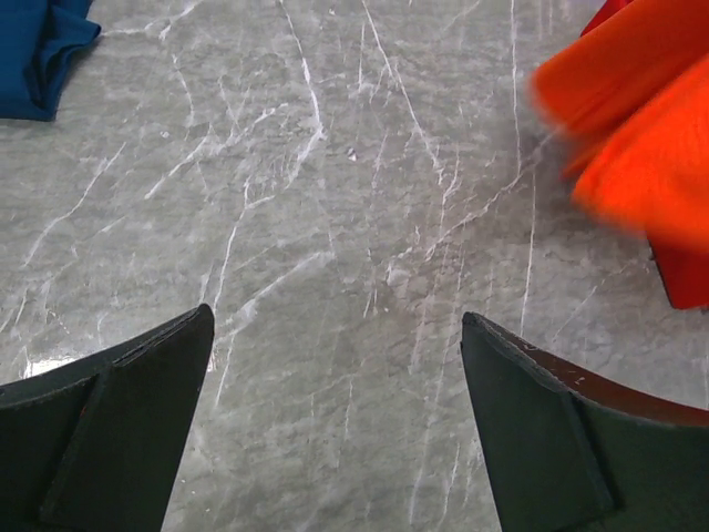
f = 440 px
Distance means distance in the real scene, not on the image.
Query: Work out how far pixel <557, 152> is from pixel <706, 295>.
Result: 9 inches
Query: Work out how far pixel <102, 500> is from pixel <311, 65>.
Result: 18 inches
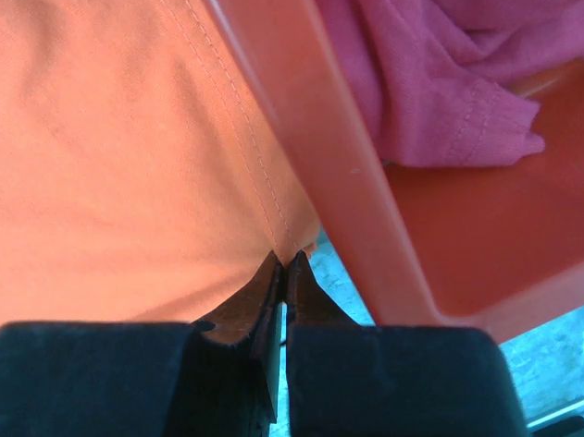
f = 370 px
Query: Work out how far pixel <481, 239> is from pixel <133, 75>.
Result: 5 inches
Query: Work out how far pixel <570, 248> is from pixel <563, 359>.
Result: 8 inches
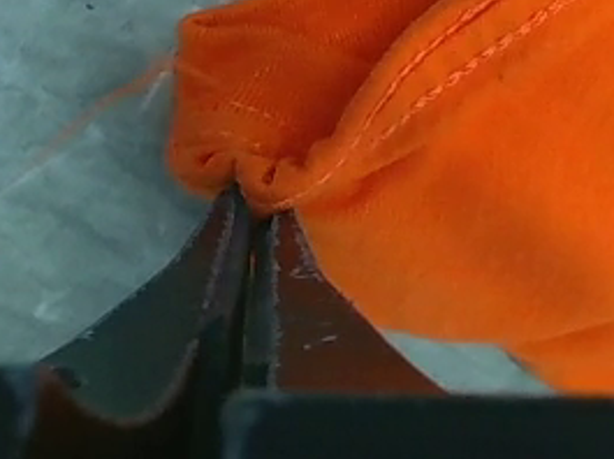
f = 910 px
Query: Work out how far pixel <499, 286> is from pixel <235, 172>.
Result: 2 inches
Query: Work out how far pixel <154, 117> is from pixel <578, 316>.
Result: 4 inches
